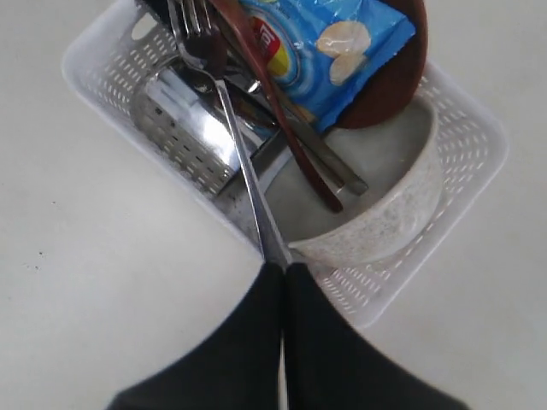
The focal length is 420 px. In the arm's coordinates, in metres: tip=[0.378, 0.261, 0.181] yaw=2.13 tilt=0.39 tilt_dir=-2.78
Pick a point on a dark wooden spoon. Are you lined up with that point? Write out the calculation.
Dark wooden spoon: pixel (291, 144)
Where the gripper would land: (255, 256)
Error right in the image ≈ 0.023 m
Error up in the image ≈ 0.066 m
Image right, in the arm's axes = (cos(yaw), sin(yaw)) = (cos(2.13), sin(2.13)) = (-0.531, 0.848)
Image up, in the arm's axes = (-sin(yaw), cos(yaw)) = (-0.848, -0.531)
Move = error right × image right + error up × image up = 0.023 × (-0.531, 0.848) + 0.066 × (-0.848, -0.531) = (-0.068, -0.016) m
Goal = tip + move = (0.378, 0.261) + (-0.068, -0.016) = (0.310, 0.245) m
Distance to move = √((-0.068)² + (-0.016)²) = 0.070 m
Lined up (within 0.02 m)? 0.070 ≥ 0.02, so no
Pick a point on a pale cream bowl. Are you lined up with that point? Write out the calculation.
Pale cream bowl: pixel (385, 227)
Where the gripper would land: (255, 256)
Error right in the image ≈ 0.064 m
Error up in the image ≈ 0.018 m
Image right, in the arm's axes = (cos(yaw), sin(yaw)) = (cos(2.13), sin(2.13)) = (-0.531, 0.848)
Image up, in the arm's axes = (-sin(yaw), cos(yaw)) = (-0.848, -0.531)
Move = error right × image right + error up × image up = 0.064 × (-0.531, 0.848) + 0.018 × (-0.848, -0.531) = (-0.049, 0.045) m
Goal = tip + move = (0.378, 0.261) + (-0.049, 0.045) = (0.329, 0.306) m
Distance to move = √((-0.049)² + 0.045²) = 0.067 m
Lined up (within 0.02 m)? 0.067 ≥ 0.02, so no
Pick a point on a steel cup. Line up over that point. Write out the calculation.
Steel cup: pixel (184, 115)
Where the gripper would land: (255, 256)
Error right in the image ≈ -0.043 m
Error up in the image ≈ 0.080 m
Image right, in the arm's axes = (cos(yaw), sin(yaw)) = (cos(2.13), sin(2.13)) = (-0.531, 0.848)
Image up, in the arm's axes = (-sin(yaw), cos(yaw)) = (-0.848, -0.531)
Move = error right × image right + error up × image up = -0.043 × (-0.531, 0.848) + 0.080 × (-0.848, -0.531) = (-0.045, -0.079) m
Goal = tip + move = (0.378, 0.261) + (-0.045, -0.079) = (0.333, 0.182) m
Distance to move = √((-0.045)² + (-0.079)²) = 0.091 m
Lined up already (within 0.02 m)? 0.091 ≥ 0.02, so no
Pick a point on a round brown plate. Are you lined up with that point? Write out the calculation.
Round brown plate: pixel (390, 81)
Where the gripper would land: (255, 256)
Error right in the image ≈ 0.074 m
Error up in the image ≈ 0.099 m
Image right, in the arm's axes = (cos(yaw), sin(yaw)) = (cos(2.13), sin(2.13)) = (-0.531, 0.848)
Image up, in the arm's axes = (-sin(yaw), cos(yaw)) = (-0.848, -0.531)
Move = error right × image right + error up × image up = 0.074 × (-0.531, 0.848) + 0.099 × (-0.848, -0.531) = (-0.123, 0.010) m
Goal = tip + move = (0.378, 0.261) + (-0.123, 0.010) = (0.255, 0.271) m
Distance to move = √((-0.123)² + 0.010²) = 0.123 m
Lined up (within 0.02 m)? 0.123 ≥ 0.02, so no
